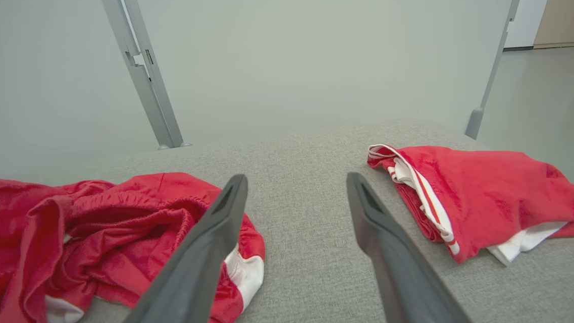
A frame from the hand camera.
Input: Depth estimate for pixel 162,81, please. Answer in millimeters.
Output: Pixel 162,81 sits about 657 millimeters away.
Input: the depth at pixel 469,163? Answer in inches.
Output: I'd say 10.6 inches.
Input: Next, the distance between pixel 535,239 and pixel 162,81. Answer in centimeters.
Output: The distance is about 76.3 centimeters.
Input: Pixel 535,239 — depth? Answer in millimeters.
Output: I'd estimate 210 millimeters.
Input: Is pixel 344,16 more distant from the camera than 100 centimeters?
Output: No.
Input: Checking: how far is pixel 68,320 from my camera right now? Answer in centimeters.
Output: 17.9 centimeters, roughly.
